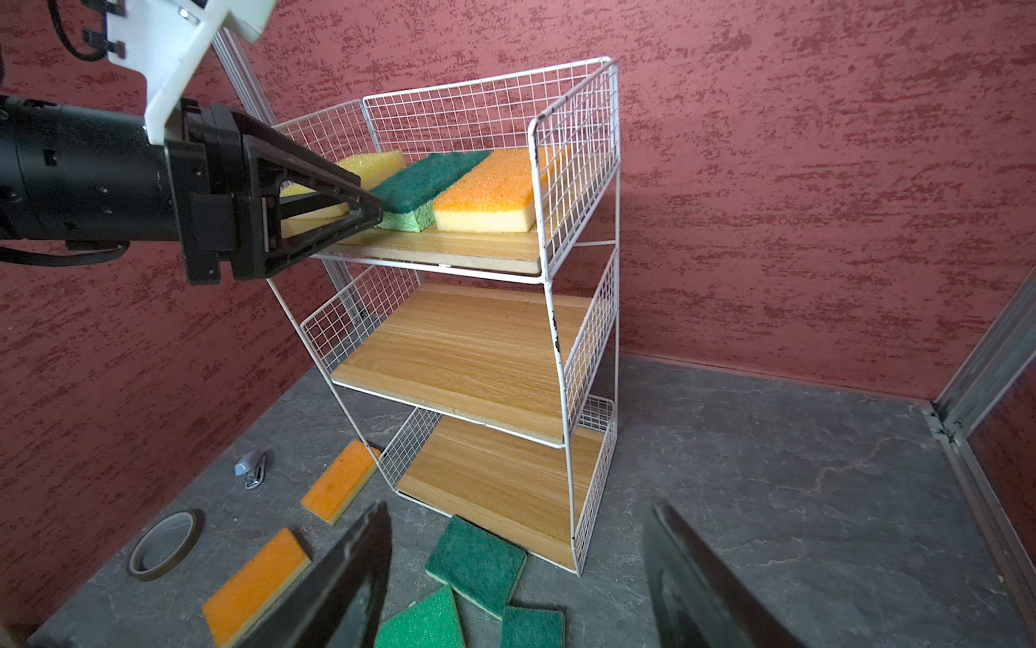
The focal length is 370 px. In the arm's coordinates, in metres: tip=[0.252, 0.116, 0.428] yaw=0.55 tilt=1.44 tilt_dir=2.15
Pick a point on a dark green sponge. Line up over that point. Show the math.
Dark green sponge: pixel (476, 563)
Going straight down, the gripper lands: below the image
Offset right in the image ≈ -0.111 m
Offset up in the image ≈ 0.165 m
Image right, in the arm's axes = (cos(yaw), sin(yaw)) = (cos(0.55), sin(0.55)) = (0.853, 0.523)
Image up, in the arm's axes = (-sin(yaw), cos(yaw)) = (-0.523, 0.853)
Move = offset right × image right + offset up × image up = -0.111 × (0.853, 0.523) + 0.165 × (-0.523, 0.853) = (-0.181, 0.083) m
Goal = tip + move = (0.252, 0.116) + (-0.181, 0.083) = (0.071, 0.199) m
Distance to move = √((-0.181)² + 0.083²) = 0.199 m
Already lined up (within 0.02 m)? 0.199 ≥ 0.02, so no
